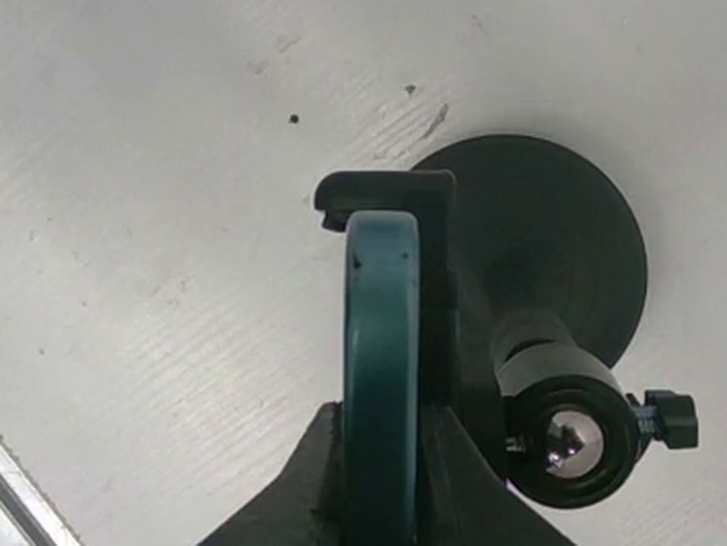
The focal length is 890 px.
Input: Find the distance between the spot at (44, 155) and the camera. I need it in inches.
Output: Roughly 14.8 inches
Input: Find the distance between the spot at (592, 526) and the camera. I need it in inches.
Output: Roughly 14.5 inches
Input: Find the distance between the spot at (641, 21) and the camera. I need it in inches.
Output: Roughly 13.5 inches
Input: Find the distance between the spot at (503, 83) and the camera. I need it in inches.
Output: Roughly 13.8 inches
